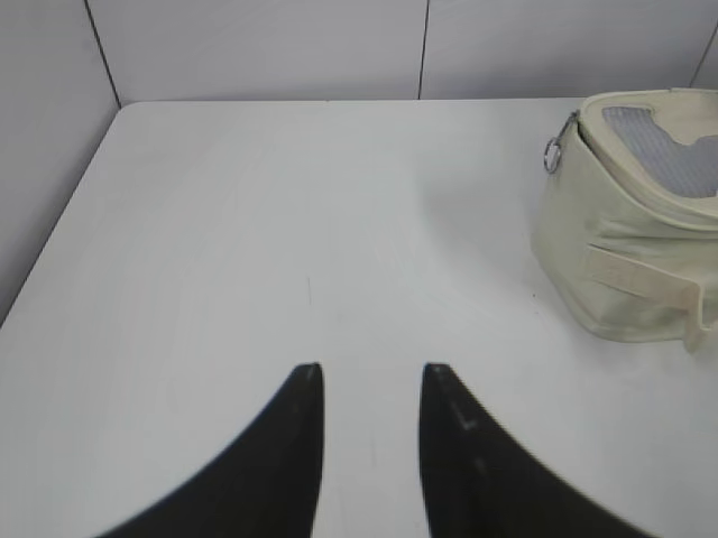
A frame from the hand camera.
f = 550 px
Is the surface at (106, 165) further away from the camera than the surface at (384, 86)? Answer: No.
Which has the larger depth value, the surface at (460, 469) or the surface at (655, 254)? Answer: The surface at (655, 254).
please estimate depth for the surface at (353, 128) Answer: Roughly 63.4cm.
which is deeper the surface at (194, 233) or the surface at (417, 336) Answer: The surface at (194, 233).
